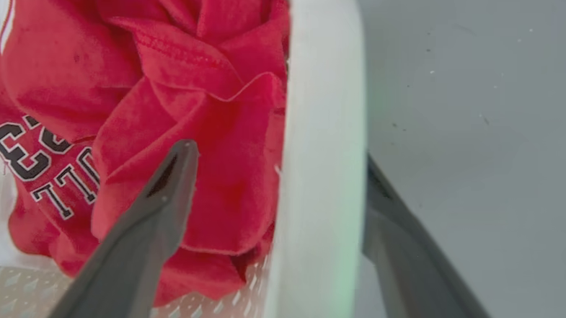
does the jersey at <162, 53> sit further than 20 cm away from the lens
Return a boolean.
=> false
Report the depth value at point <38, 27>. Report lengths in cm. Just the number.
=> 16.2
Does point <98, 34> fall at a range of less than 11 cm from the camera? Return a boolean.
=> false
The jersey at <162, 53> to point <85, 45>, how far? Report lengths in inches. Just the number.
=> 1.7
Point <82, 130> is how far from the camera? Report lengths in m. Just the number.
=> 0.186
